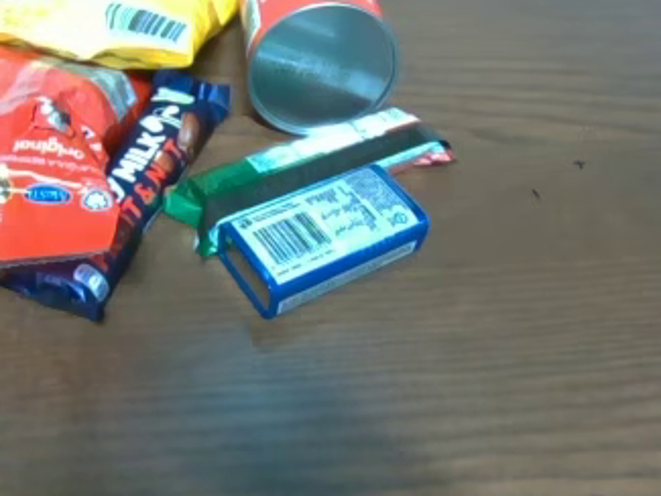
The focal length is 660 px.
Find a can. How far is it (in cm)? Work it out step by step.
Position in the image: (318, 33)
Opposite edges: (244, 35), (384, 20)
Size in the image = √((384 - 244)² + (35 - 20)²) = 141 px
Physical size ≈ 5.9 cm
Distance from the camera = focal length × physical size / size in the image = 660 × 5.9 / 141 = 27.6 cm
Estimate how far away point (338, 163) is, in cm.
28.4
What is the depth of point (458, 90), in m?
0.358
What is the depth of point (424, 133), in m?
0.311
